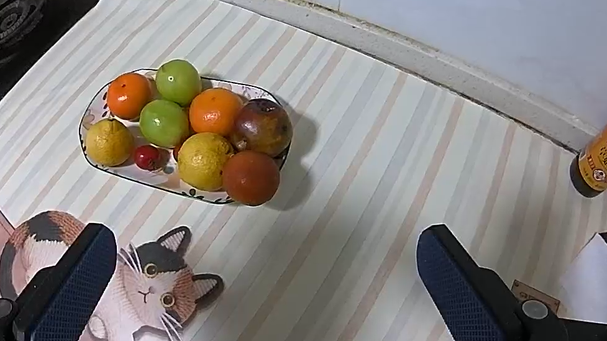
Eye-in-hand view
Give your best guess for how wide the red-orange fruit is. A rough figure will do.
Around 5cm.
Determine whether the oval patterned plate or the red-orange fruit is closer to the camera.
The red-orange fruit.
